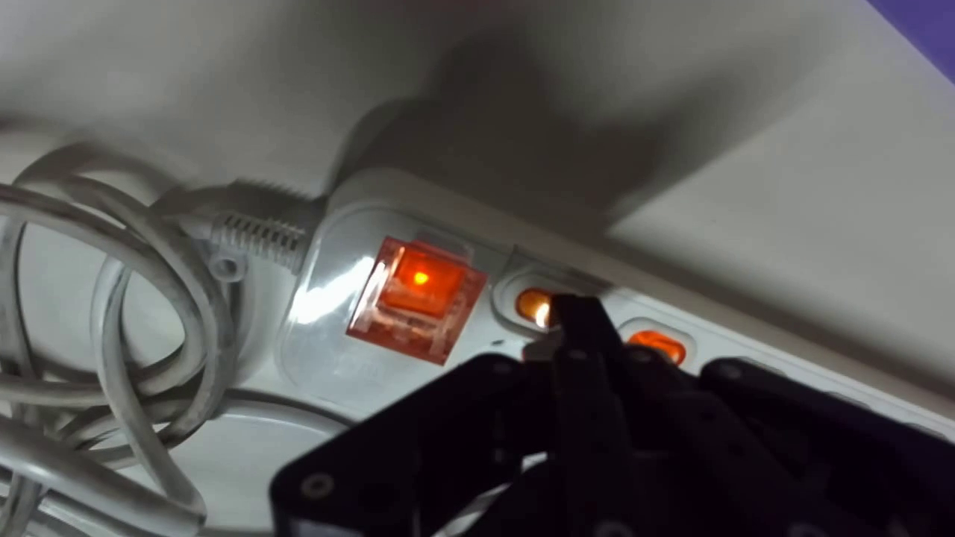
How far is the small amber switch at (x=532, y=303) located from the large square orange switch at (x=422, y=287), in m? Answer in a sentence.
A string stretched from the small amber switch at (x=532, y=303) to the large square orange switch at (x=422, y=287) would measure 0.035 m.
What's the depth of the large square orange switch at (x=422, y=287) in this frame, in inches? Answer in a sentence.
Seen from the camera, the large square orange switch at (x=422, y=287) lies at a depth of 6.5 in.
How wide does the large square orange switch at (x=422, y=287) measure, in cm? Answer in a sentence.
Measured across, the large square orange switch at (x=422, y=287) comes to 3.3 cm.
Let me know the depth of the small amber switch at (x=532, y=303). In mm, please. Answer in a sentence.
The small amber switch at (x=532, y=303) sits 171 mm from the camera.
